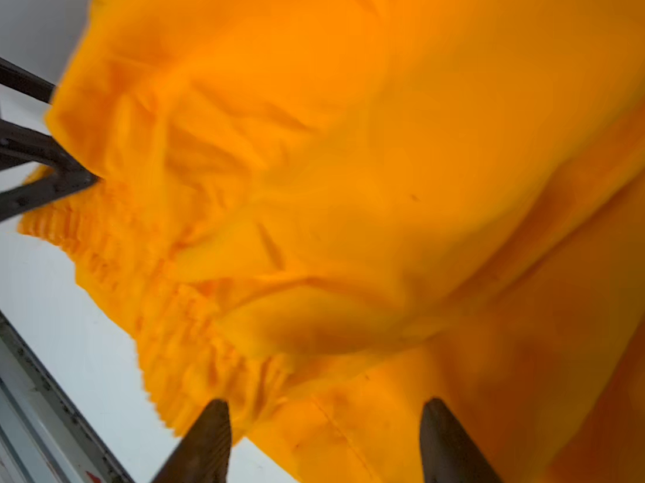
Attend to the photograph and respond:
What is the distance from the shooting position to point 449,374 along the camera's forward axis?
13.0 cm

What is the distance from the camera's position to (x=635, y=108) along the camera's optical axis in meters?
0.091

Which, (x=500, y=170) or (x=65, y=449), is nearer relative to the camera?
(x=500, y=170)

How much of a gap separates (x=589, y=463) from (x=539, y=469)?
0.014 metres

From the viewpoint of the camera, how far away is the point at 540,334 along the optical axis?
0.385 ft

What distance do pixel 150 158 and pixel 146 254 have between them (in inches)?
2.05

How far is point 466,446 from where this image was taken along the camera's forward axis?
8.1cm

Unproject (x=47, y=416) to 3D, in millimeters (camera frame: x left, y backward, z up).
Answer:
(195, -298, -114)

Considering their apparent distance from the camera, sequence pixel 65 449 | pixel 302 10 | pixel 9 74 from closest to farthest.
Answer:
pixel 302 10 < pixel 9 74 < pixel 65 449

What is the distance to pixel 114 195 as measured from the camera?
185 mm

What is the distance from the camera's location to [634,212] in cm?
10.2

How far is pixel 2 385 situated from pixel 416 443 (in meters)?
0.351

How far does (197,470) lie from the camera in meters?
0.076

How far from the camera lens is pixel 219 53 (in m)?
0.126

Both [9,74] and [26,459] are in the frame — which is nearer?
[9,74]

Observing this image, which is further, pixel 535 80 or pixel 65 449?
pixel 65 449

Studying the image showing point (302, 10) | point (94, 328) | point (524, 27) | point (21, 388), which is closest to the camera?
point (524, 27)

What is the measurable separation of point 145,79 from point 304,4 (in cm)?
6.7

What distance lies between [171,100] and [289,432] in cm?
12.6

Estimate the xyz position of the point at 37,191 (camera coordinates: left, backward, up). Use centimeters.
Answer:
(11.5, -15.9, 2.0)

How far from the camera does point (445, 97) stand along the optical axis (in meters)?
0.098

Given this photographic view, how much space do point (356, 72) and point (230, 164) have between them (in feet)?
0.170

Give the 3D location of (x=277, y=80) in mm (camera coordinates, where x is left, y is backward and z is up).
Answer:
(14, -119, 47)
